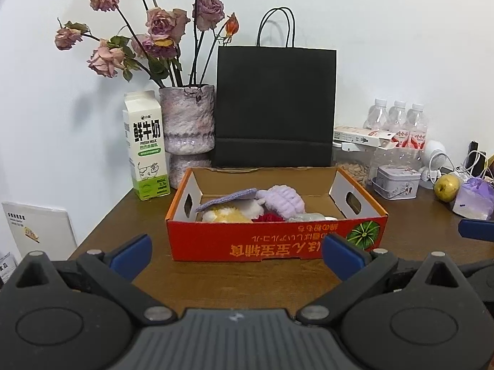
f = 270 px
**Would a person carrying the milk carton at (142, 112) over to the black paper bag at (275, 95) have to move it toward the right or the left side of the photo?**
right

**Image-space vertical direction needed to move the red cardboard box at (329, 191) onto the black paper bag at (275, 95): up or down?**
up

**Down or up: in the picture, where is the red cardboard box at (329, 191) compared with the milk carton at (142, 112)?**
down

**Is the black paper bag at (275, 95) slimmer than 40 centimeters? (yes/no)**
yes

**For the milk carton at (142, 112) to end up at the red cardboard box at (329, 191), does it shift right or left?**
right

